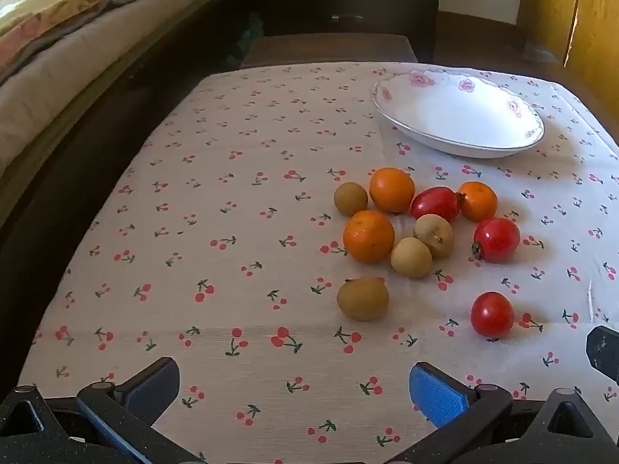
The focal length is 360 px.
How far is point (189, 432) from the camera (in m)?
0.183
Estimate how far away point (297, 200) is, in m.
0.284
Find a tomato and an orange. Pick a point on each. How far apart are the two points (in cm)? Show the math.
Tomato: pixel (490, 311), depth ≈ 18.7 cm
Orange: pixel (368, 233), depth ≈ 22.2 cm
Gap in the image plane ≈ 8.3 cm
Depth gap = 22.2 − 18.7 = 3.5 cm
Total distance = √(gap in the image plane² + depth gap²) = √(8.3² + 3.5²) = 9.0 cm
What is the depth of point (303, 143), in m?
0.332
